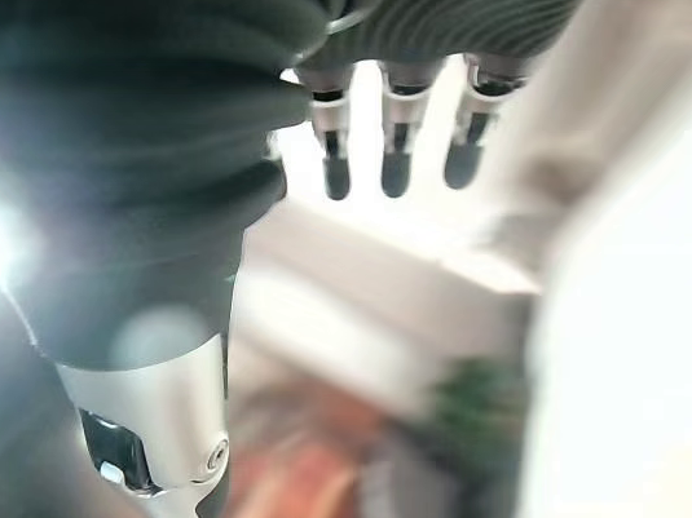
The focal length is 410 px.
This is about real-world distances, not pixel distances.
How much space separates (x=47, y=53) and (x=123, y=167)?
1.3cm

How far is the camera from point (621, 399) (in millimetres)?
606

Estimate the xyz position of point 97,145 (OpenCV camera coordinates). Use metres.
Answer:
(-0.029, -0.013, 0.047)

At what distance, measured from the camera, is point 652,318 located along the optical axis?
2.074ft

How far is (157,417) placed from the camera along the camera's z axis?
8.1 centimetres

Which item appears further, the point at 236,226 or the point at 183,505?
the point at 183,505

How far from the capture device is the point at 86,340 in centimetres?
6.7

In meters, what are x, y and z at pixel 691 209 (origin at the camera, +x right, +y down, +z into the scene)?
(0.556, -0.077, 0.680)

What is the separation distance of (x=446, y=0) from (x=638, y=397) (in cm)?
68.5

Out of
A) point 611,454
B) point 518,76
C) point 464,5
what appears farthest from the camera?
point 611,454

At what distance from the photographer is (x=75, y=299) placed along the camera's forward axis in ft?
0.20

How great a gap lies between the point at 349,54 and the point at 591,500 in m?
0.70

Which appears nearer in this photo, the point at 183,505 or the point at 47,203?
the point at 47,203

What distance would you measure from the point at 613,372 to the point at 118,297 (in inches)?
30.44

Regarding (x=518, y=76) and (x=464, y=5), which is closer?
(x=464, y=5)

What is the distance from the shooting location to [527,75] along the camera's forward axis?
0.350ft

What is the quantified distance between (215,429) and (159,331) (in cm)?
3.6

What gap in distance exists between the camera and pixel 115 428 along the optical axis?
8.2 cm

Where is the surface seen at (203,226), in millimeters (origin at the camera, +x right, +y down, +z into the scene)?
(-21, -5, 59)

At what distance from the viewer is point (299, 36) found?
0.177 feet

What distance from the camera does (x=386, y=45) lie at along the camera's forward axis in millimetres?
78

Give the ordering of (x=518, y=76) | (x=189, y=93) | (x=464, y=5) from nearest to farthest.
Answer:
(x=189, y=93), (x=464, y=5), (x=518, y=76)
